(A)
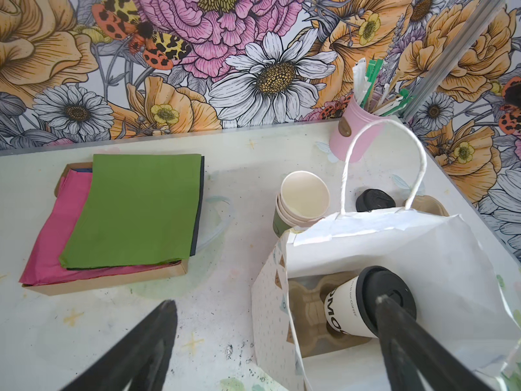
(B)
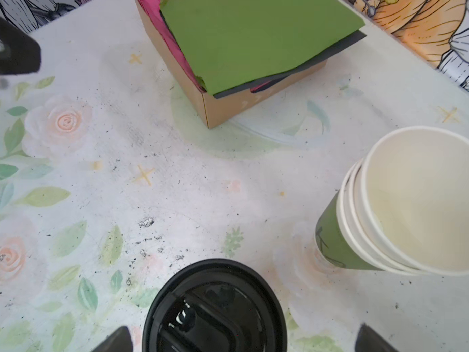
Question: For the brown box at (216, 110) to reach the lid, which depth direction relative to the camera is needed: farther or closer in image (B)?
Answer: Closer

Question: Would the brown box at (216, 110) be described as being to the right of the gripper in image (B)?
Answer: No

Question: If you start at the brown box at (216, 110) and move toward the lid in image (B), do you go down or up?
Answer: Down

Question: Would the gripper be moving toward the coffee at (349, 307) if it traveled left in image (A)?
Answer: No

